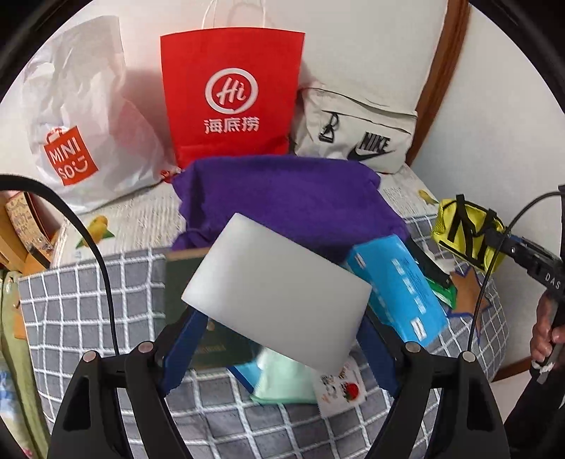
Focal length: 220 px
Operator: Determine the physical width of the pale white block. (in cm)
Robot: 4.7 centimetres
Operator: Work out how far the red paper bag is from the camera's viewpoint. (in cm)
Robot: 26.6 centimetres
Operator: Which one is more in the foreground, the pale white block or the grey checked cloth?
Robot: the pale white block
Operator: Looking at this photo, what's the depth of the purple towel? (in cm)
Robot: 36.5 centimetres
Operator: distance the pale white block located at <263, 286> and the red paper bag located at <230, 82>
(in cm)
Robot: 33.4 centimetres
